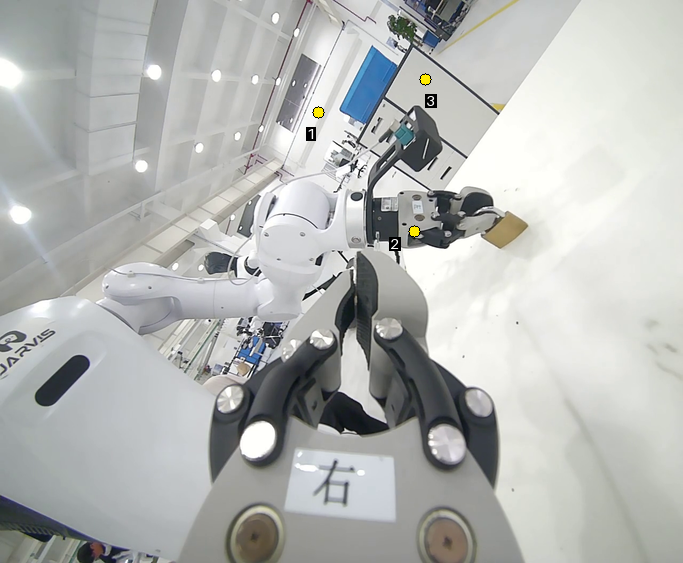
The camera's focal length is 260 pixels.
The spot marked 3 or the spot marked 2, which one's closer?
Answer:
the spot marked 2
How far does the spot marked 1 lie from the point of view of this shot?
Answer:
around 18.3ft
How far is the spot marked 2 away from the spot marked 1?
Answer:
around 20.7ft
